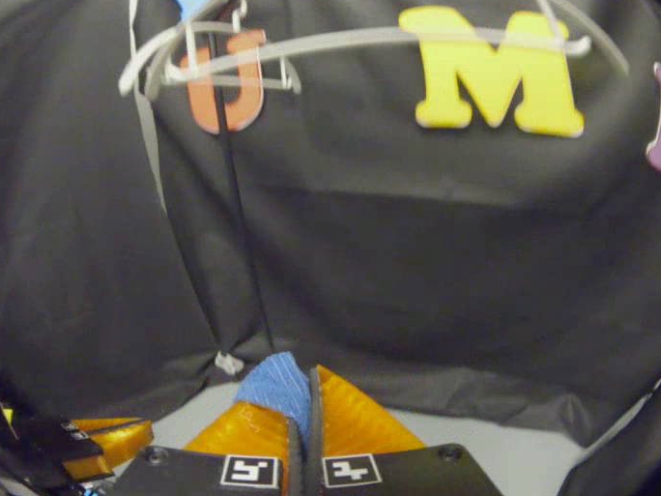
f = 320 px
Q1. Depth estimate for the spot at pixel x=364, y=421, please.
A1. 8.8 centimetres

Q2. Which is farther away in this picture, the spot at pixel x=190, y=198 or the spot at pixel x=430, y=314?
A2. the spot at pixel x=190, y=198

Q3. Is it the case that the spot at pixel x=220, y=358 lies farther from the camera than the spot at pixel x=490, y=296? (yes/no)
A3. yes

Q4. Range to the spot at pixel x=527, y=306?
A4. 62.5 centimetres

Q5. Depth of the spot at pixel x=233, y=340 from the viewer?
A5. 103.8 centimetres

